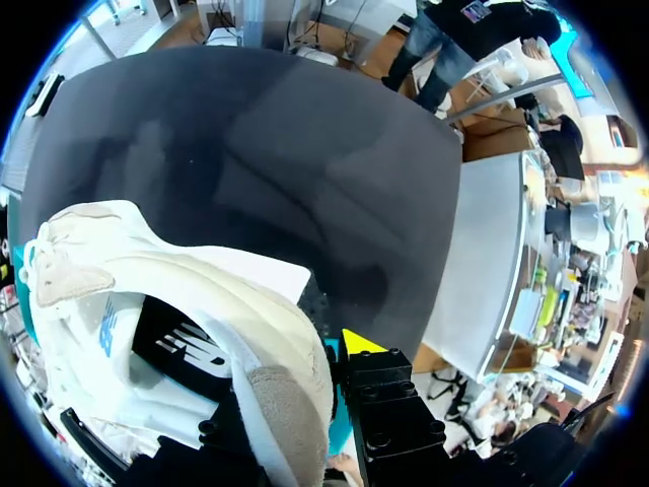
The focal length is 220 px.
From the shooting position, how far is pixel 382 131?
0.44 metres

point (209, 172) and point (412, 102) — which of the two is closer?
point (209, 172)

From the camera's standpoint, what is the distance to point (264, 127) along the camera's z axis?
378mm

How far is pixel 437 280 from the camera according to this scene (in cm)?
53.1

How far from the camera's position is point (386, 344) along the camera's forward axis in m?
0.51

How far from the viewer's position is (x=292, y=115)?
388 mm

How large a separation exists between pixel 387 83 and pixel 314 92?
46.46 inches

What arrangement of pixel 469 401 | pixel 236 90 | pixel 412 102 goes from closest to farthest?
pixel 236 90 < pixel 412 102 < pixel 469 401

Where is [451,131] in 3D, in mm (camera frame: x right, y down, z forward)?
(393, -357, 498)

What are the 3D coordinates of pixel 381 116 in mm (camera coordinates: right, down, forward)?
(143, -321, 437)

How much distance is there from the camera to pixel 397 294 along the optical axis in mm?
496

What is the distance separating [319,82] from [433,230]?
1.525ft

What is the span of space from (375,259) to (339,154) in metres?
0.24

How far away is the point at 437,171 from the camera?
1.622 feet

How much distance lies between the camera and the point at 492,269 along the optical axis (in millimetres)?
758

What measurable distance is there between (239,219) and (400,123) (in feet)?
1.46

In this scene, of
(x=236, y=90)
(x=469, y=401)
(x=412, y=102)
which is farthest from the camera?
(x=469, y=401)

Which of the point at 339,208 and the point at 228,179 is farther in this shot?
the point at 339,208

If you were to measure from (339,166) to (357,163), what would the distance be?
4.3cm

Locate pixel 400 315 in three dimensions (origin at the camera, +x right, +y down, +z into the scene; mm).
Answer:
(197, 171, 507)

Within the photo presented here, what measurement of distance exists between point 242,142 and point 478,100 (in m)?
2.38

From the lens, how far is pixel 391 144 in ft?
1.48

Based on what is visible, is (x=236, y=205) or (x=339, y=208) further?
(x=339, y=208)
